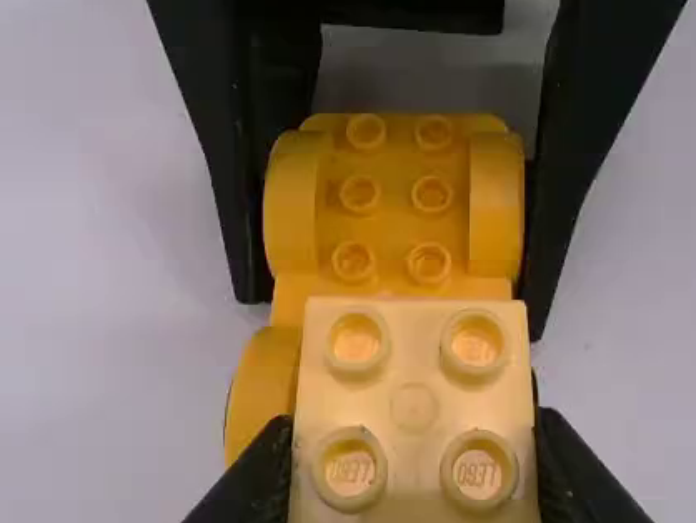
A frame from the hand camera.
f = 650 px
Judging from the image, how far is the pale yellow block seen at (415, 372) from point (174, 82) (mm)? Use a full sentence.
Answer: The pale yellow block seen at (415, 372) and point (174, 82) sit about 140 mm from each other.
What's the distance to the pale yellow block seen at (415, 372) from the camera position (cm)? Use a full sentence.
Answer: Relative to the camera, the pale yellow block seen at (415, 372) sits at a depth of 8.9 cm.
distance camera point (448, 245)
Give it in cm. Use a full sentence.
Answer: The distance from the camera to point (448, 245) is 14.1 cm.
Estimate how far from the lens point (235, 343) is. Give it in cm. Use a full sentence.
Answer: The z-distance from the camera to point (235, 343) is 16.2 cm.
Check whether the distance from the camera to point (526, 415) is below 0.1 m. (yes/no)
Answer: yes
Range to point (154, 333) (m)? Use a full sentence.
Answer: The distance from the camera to point (154, 333) is 0.166 m.
